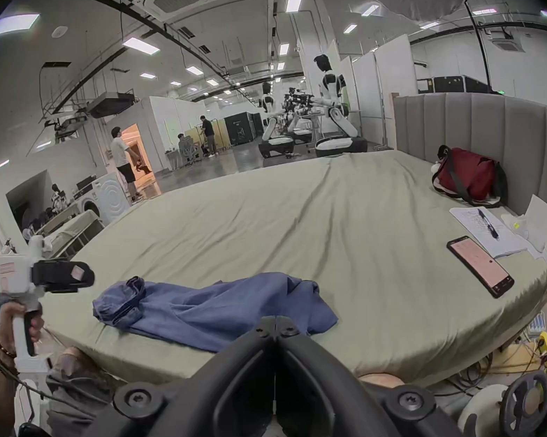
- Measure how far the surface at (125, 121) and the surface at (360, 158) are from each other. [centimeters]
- 831.1 centimeters.
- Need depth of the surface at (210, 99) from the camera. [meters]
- 6.851 meters.
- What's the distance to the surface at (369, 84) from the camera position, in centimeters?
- 280.0 centimeters.
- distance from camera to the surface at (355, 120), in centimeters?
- 372.7 centimeters.
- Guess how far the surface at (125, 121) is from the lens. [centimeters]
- 556.9 centimeters.
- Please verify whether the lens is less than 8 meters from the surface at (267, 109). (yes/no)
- Yes.
